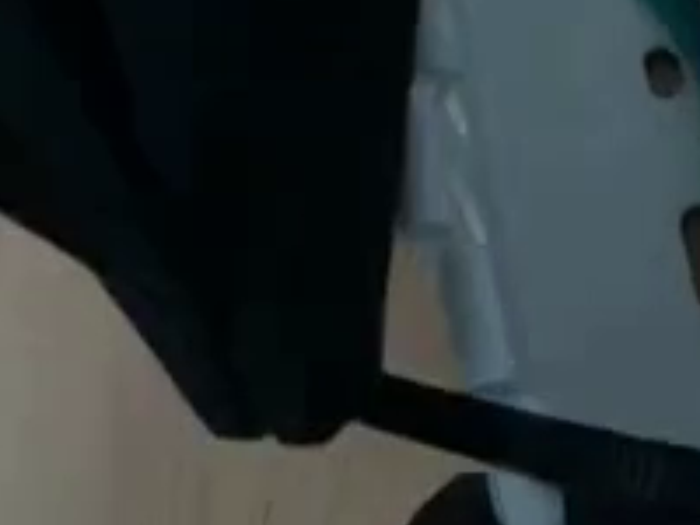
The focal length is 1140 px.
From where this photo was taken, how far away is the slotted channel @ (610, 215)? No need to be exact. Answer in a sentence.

The slotted channel @ (610, 215) sits about 0.11m away.

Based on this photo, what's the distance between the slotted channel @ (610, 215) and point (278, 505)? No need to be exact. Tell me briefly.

roughly 0.06m

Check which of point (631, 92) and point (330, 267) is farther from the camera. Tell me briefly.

Point (631, 92).

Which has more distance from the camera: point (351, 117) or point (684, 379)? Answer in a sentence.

Point (684, 379) is more distant.

